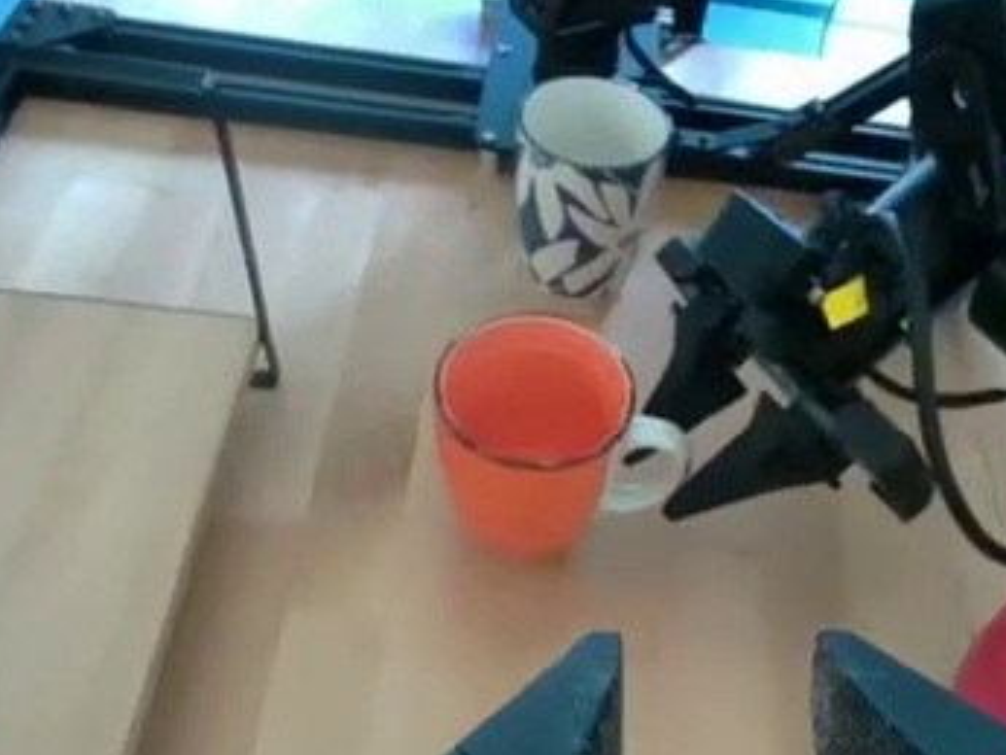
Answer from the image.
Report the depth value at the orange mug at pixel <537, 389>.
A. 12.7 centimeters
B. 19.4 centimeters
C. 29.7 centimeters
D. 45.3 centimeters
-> D
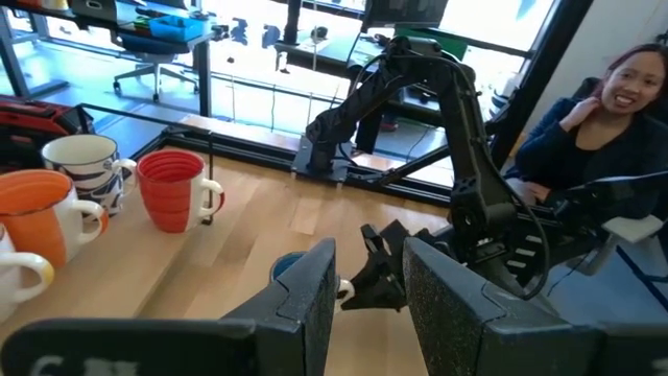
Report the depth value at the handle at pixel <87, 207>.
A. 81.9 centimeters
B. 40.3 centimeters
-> B
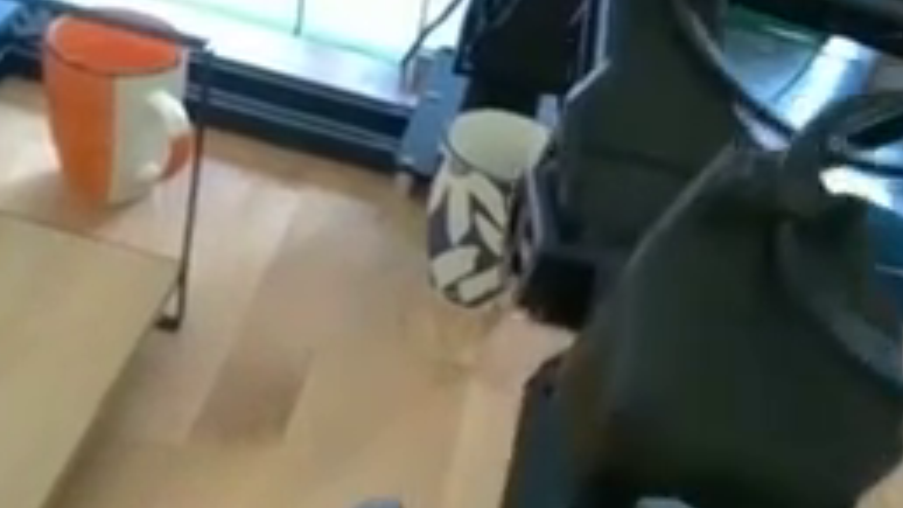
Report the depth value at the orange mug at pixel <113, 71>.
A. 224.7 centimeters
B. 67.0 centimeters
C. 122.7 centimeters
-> B
